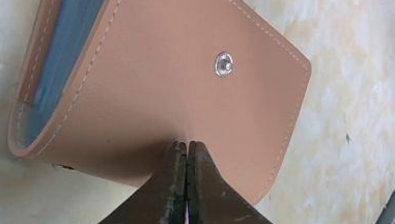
dist the surface at [192, 197] to the surface at [58, 103] - 47 mm
d(the surface at [355, 162], the surface at [299, 22]) - 115 mm
lens-to-surface at [12, 51] distance - 130 mm
the surface at [355, 162] observed depth - 309 mm
direct distance the surface at [12, 51]–the surface at [376, 131] - 277 mm
the surface at [34, 202] depth (from camera) - 138 mm
further back: the surface at [192, 197] or the surface at [376, 131] - the surface at [376, 131]
closest to lens, the surface at [58, 103] or the surface at [299, 22] - the surface at [58, 103]
